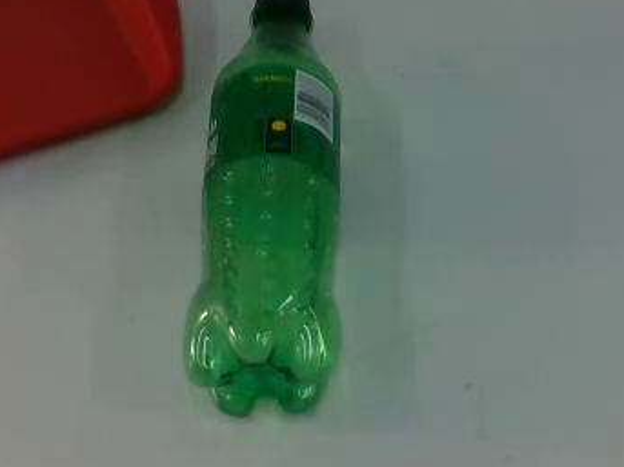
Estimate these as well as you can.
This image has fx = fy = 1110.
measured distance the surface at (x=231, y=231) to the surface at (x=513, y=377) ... 13.3 cm
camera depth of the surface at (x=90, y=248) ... 51.9 cm
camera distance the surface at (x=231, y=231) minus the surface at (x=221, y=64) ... -15.0 cm
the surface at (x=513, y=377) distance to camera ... 46.3 cm
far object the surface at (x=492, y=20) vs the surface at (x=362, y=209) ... the surface at (x=492, y=20)
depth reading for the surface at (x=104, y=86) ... 58.6 cm
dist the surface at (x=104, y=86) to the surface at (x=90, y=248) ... 10.7 cm
